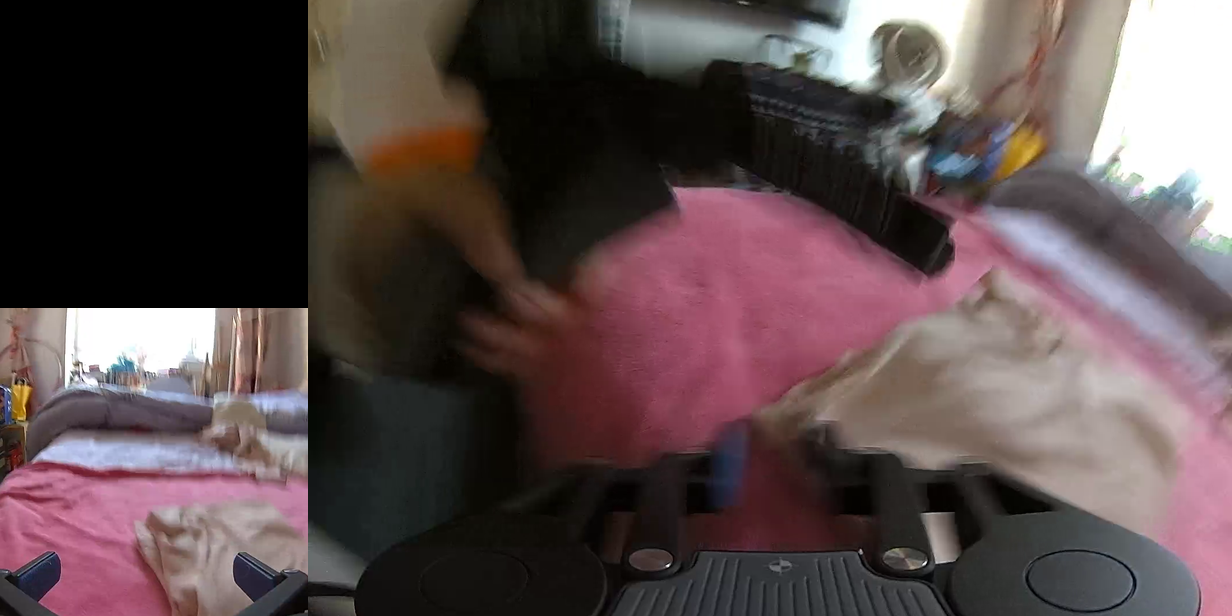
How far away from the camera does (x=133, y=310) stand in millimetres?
2837

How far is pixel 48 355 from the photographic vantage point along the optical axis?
2.236 m

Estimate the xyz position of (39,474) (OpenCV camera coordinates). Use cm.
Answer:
(-22.0, 2.1, 48.8)

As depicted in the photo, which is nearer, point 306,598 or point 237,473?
point 306,598

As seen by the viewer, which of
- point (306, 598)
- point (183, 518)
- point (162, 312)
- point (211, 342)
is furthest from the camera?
point (162, 312)

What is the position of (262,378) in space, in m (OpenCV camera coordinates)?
(1.059, -0.839, 2.407)

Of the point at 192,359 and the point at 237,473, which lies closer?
the point at 237,473

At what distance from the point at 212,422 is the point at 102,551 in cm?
95.9

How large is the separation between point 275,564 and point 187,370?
8.470 feet

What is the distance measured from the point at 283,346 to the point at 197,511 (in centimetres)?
276.0

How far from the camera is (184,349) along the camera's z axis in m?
3.037

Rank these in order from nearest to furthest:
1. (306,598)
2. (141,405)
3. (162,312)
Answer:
1. (306,598)
2. (141,405)
3. (162,312)

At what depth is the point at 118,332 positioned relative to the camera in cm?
290.3

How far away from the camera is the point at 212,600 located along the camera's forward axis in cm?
19.1

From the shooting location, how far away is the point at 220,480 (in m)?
0.585

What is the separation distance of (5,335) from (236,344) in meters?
2.149

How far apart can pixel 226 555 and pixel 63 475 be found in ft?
1.138

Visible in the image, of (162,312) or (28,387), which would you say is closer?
(28,387)

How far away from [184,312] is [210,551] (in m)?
3.282

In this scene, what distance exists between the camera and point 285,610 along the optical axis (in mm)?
66

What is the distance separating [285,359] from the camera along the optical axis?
2.440 m

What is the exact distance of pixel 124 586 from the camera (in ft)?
0.738

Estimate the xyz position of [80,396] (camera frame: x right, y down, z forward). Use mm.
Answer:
(-292, -269, 1041)
